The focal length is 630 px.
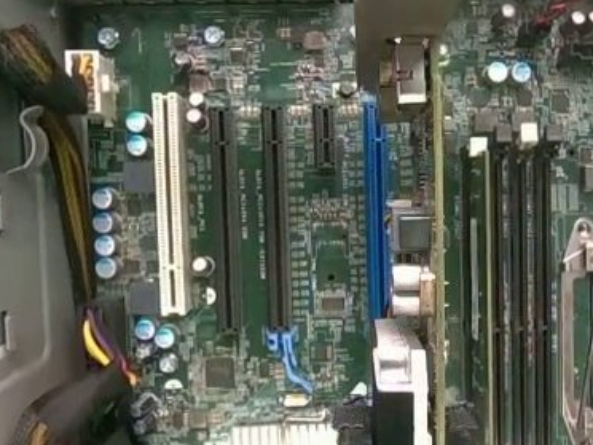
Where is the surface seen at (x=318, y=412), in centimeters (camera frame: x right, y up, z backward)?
(0.9, -7.9, -26.1)

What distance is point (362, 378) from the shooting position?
26.0 centimetres

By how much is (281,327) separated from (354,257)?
0.041 meters

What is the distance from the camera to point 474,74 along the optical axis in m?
0.255

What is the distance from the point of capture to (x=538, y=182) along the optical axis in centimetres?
25.0

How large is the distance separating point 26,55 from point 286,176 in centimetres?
10.3

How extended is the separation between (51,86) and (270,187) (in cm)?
9.1

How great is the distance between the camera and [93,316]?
0.239 metres

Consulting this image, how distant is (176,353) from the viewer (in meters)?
0.263

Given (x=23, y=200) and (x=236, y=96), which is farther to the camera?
(x=236, y=96)

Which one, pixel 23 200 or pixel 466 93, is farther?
pixel 466 93

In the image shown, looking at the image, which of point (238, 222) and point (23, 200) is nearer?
point (23, 200)

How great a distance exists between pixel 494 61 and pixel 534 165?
0.152ft

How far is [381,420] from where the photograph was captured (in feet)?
0.420

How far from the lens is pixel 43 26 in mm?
243

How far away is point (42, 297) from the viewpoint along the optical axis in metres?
0.235

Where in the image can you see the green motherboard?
(303, 246)

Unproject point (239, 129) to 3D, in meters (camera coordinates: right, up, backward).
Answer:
(-0.022, 0.037, -0.259)
